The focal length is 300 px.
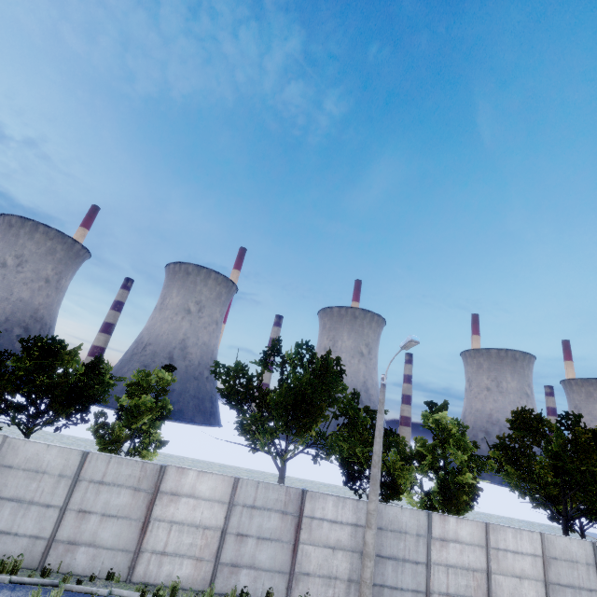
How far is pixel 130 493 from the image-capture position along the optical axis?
11234 millimetres

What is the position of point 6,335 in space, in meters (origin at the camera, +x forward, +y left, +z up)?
(76.94, 75.13, -9.50)

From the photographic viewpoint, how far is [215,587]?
1095 centimetres

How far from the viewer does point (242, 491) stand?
1211 centimetres

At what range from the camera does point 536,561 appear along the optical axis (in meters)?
13.5

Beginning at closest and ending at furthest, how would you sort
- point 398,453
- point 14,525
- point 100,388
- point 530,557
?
point 14,525 < point 530,557 < point 100,388 < point 398,453

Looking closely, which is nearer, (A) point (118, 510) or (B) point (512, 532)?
(A) point (118, 510)

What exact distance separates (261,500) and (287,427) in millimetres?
3007

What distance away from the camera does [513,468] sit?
19.0 metres

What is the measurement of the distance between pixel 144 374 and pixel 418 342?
49.3 ft

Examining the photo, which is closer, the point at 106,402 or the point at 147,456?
the point at 147,456

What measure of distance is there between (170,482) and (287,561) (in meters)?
5.51

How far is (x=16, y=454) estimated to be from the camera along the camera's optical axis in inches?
430

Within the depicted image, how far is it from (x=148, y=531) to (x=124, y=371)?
78186 mm

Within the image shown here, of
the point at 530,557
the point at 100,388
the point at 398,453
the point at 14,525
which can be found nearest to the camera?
the point at 14,525

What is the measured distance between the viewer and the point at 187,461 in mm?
32125

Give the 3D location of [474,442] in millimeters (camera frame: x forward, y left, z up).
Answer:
(16578, -9766, -8004)

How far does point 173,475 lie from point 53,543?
417cm

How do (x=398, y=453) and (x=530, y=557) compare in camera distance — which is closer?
(x=530, y=557)

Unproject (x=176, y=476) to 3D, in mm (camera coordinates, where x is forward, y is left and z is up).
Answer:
(11805, 4814, -7027)

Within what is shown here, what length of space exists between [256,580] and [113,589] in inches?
190

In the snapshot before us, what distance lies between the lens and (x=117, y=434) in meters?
16.0

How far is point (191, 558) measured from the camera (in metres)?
11.1
